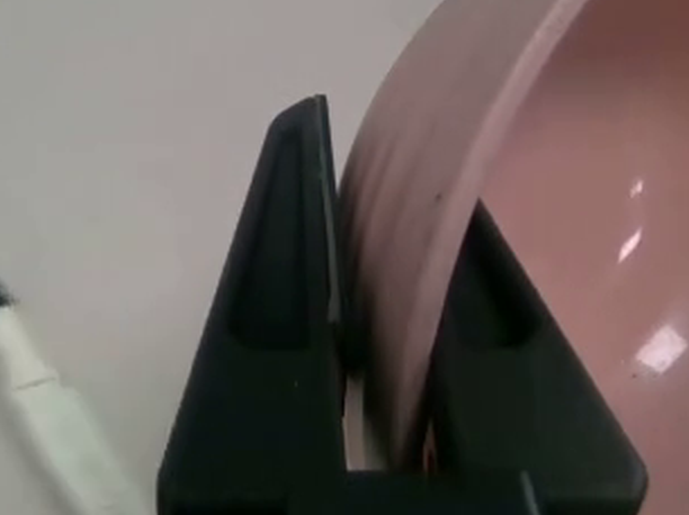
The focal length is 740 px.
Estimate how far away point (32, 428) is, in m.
0.30
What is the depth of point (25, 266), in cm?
36.2
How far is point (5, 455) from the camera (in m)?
0.28
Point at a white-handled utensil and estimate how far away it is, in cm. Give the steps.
Location: (30, 401)
Edge pixels: (10, 412), (61, 378)
Size in pixels = √((61 - 10)² + (412 - 378)²) = 61 px
Physical size ≈ 2.5 cm
Distance = focal length × physical size / size in pixels = 740 × 2.5 / 61 = 30.3 cm
